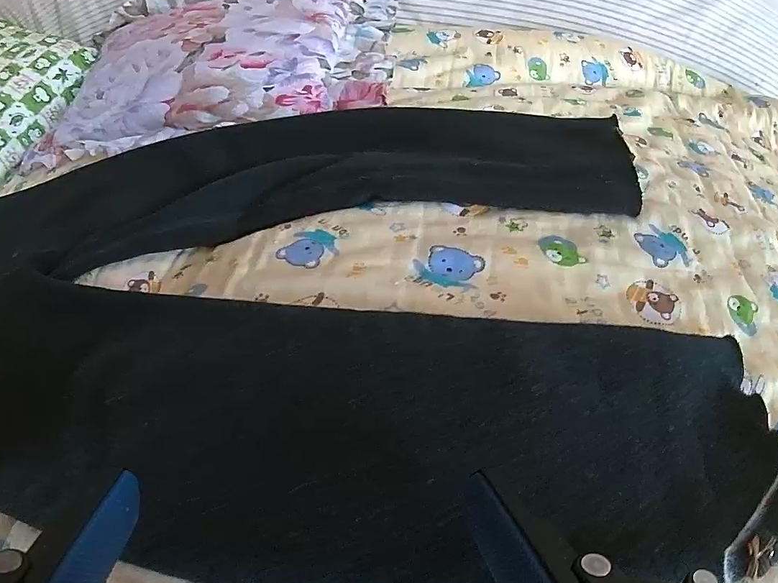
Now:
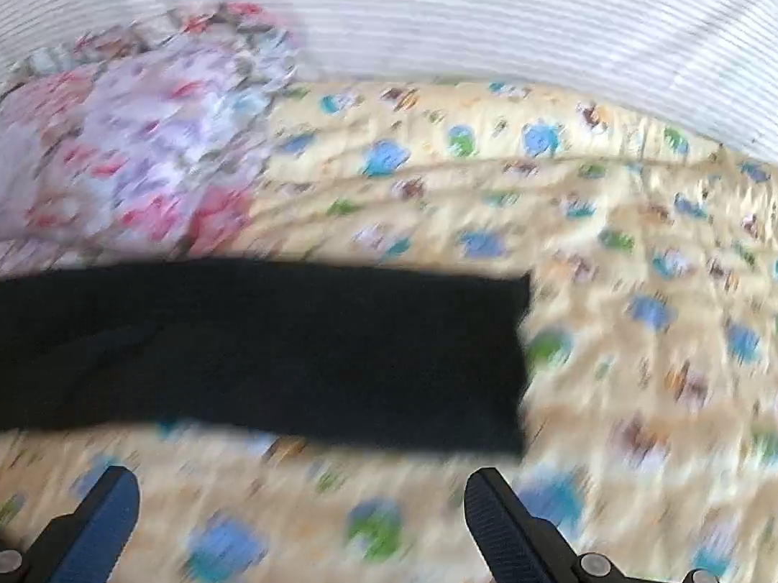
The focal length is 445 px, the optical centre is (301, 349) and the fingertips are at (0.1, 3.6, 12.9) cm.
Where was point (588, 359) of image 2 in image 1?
[660, 179]
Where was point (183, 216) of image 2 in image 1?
[328, 103]
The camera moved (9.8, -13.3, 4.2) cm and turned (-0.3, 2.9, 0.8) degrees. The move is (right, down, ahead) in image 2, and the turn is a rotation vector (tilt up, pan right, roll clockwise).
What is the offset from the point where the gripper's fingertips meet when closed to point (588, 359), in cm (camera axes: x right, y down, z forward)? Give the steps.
Match in image 1: (660, 179)
Lens distortion: too large to triangulate
Depth ~ 19.5 cm
Right of the camera ~ 14.9 cm
Down from the camera ~ 0.5 cm
Offset = (right, down, depth) - fingertips = (14.9, 0.5, 19.5) - (0.1, 3.6, 12.9) = (14.8, -3.1, 6.6) cm
Would the fingertips close on that exact spot? no
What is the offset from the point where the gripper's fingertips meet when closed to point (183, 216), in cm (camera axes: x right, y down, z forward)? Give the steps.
Match in image 1: (328, 103)
Lens distortion: too large to triangulate
Depth ~ 33.4 cm
Right of the camera ~ -9.3 cm
Down from the camera ~ -10.6 cm
Offset = (right, down, depth) - fingertips = (-9.3, -10.6, 33.4) - (0.1, 3.6, 12.9) = (-9.4, -14.2, 20.5) cm
Would the fingertips close on that exact spot? no
